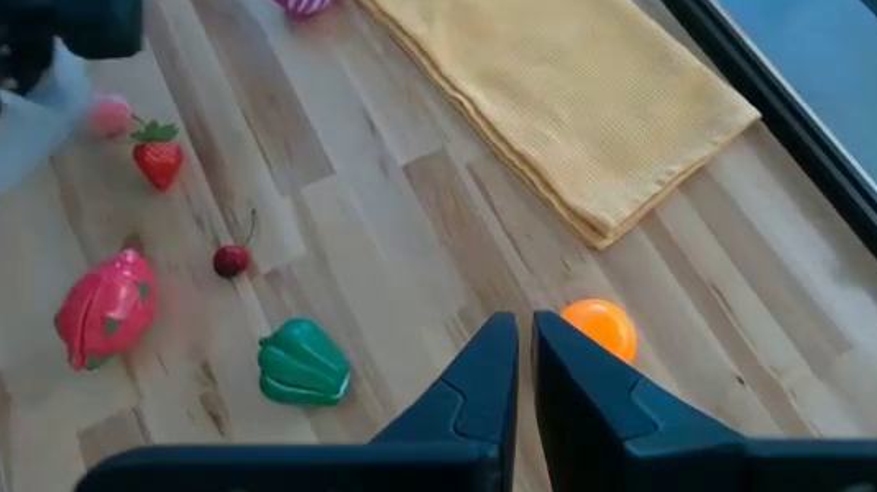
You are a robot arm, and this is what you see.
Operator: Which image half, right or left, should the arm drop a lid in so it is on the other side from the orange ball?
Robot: Left
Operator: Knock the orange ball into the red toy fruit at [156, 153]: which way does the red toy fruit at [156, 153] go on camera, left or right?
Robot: Left
